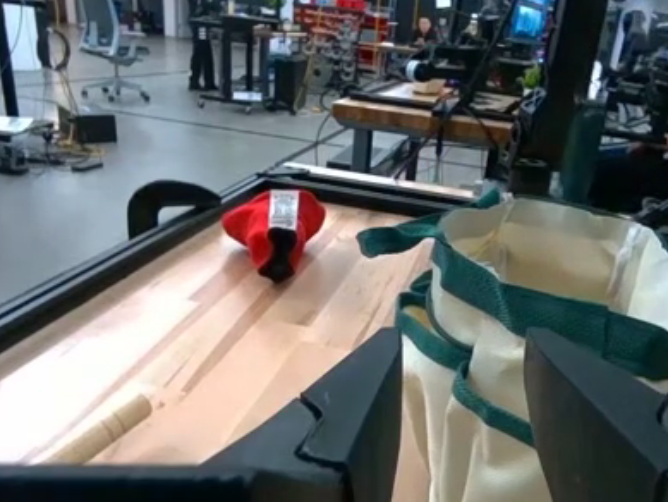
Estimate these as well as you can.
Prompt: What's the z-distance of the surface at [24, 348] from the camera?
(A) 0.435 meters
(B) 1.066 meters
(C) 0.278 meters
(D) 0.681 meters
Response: (A) 0.435 meters

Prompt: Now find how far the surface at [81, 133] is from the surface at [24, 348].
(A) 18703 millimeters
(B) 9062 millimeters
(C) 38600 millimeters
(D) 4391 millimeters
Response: (D) 4391 millimeters

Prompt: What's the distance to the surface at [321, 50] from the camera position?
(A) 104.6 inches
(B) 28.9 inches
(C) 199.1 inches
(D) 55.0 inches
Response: (C) 199.1 inches

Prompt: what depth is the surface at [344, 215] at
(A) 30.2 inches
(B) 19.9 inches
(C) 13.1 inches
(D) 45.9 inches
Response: (A) 30.2 inches

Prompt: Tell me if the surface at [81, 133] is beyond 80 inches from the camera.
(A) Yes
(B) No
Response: (A) Yes

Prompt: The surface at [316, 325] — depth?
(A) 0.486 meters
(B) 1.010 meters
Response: (A) 0.486 meters

